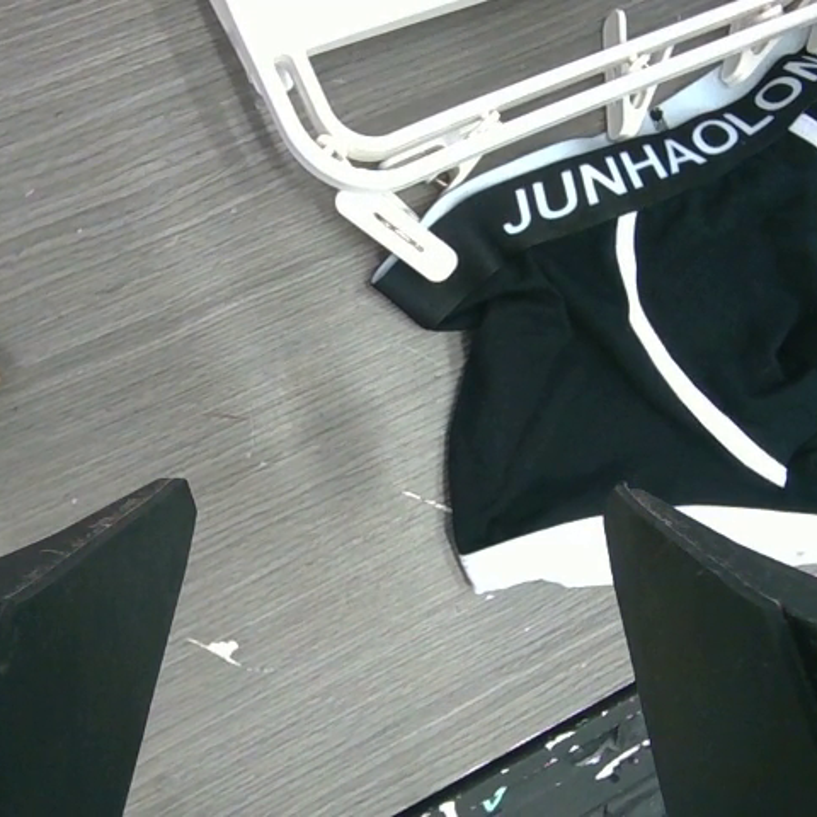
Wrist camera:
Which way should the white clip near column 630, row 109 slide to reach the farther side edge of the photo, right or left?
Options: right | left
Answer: left
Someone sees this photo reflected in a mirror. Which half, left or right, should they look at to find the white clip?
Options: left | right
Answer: left
